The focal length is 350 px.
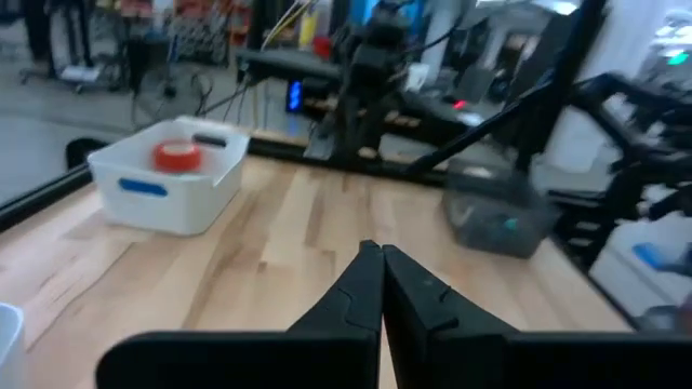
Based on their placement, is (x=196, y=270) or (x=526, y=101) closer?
(x=196, y=270)

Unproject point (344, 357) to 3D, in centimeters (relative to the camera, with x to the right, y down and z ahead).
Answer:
(0.0, 1.6, 3.5)

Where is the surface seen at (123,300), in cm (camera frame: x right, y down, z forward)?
(-21.1, 9.7, 32.5)

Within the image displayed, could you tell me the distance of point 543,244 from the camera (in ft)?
1.885

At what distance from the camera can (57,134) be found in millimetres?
2518

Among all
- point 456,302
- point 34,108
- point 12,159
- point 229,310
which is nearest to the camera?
point 456,302

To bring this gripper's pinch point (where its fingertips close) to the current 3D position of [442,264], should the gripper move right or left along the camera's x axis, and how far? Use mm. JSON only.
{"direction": "right", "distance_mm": 116}

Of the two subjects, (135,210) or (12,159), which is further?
(12,159)

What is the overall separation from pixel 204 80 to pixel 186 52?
31.8 cm

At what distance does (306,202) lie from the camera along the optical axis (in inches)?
22.33

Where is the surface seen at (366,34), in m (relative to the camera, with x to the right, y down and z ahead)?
(0.025, -0.245, 0.521)

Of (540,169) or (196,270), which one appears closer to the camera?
(196,270)

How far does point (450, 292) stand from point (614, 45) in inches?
146.93

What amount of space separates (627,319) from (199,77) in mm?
3683

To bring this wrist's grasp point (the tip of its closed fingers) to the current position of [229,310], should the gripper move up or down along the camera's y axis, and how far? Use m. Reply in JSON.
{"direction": "down", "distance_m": 0.091}

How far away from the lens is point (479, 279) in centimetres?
45.6

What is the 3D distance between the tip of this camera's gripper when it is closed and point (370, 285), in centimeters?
3.4

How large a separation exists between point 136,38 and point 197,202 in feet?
11.530

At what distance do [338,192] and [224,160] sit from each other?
0.649ft

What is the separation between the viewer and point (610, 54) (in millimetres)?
2868

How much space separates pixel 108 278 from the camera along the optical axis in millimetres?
348

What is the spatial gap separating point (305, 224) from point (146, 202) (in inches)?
7.96

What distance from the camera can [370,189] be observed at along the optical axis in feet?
2.148

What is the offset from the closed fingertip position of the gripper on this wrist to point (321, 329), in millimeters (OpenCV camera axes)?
(-15, 3, -51)

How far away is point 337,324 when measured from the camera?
0.198 ft

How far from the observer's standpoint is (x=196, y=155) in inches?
21.13

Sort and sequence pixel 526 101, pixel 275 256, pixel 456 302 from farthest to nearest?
1. pixel 526 101
2. pixel 275 256
3. pixel 456 302
